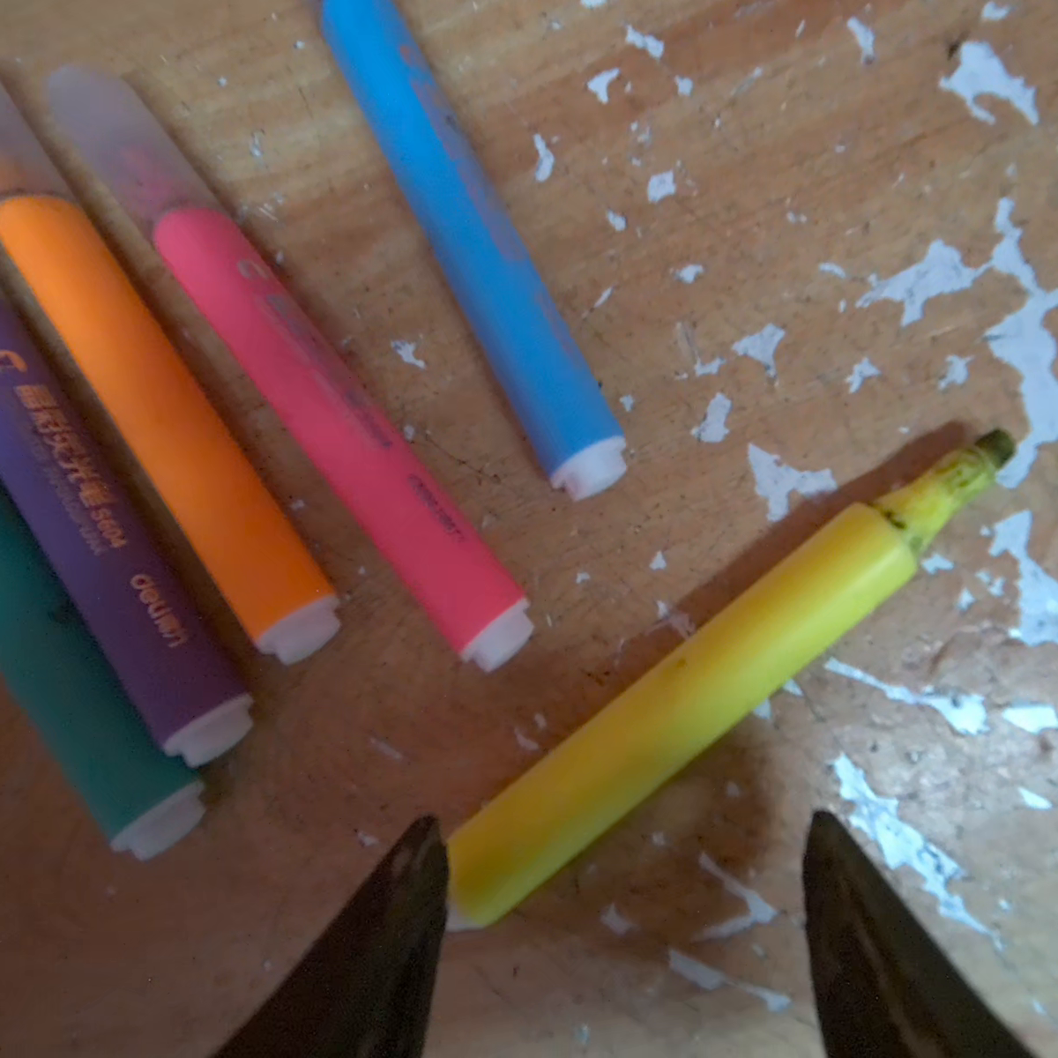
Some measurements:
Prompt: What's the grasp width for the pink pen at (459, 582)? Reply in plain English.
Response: Approximately 1.4 cm.

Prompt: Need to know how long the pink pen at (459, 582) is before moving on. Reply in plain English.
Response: close to 15.2 cm

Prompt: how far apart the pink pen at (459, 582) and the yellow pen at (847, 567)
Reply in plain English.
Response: About 6.6 cm, straight-line.

